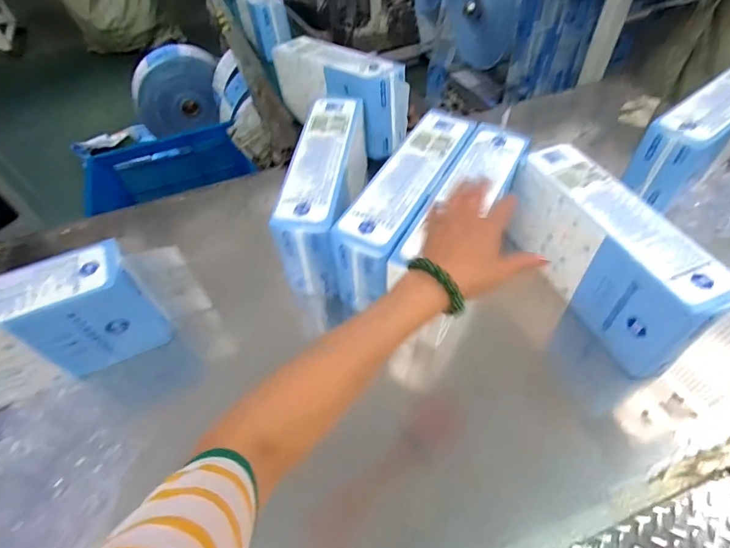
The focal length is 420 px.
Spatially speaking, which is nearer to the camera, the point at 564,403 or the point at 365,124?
the point at 564,403

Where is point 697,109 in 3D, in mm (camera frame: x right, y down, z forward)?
(533, -264, 670)

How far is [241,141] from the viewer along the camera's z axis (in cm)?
113.8

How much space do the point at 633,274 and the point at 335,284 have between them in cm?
40.0

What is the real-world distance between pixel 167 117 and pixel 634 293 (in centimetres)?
197.6

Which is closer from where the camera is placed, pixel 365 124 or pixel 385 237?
pixel 385 237

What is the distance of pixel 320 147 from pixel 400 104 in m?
0.213

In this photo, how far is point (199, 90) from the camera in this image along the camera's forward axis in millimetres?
1911

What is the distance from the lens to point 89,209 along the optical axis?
125.8 cm

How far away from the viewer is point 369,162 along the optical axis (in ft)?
2.768

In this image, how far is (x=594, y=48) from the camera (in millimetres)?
1269

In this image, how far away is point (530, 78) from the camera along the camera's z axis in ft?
5.295

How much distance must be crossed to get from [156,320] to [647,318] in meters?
0.657

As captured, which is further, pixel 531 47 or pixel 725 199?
pixel 531 47

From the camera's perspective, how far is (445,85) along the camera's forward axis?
6.554ft

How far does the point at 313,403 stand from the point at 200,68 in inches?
77.05

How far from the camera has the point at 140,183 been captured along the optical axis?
1.463m

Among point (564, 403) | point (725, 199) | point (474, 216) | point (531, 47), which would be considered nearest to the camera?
point (474, 216)

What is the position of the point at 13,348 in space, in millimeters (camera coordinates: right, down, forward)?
(-442, 93, 523)

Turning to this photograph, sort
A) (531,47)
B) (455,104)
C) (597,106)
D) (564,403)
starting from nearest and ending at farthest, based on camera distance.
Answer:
1. (564,403)
2. (597,106)
3. (531,47)
4. (455,104)

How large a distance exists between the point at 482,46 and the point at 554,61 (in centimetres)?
42.3

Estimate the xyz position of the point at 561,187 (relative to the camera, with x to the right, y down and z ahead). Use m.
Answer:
(0.271, -0.120, 0.577)

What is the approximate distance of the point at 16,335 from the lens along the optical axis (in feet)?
1.682
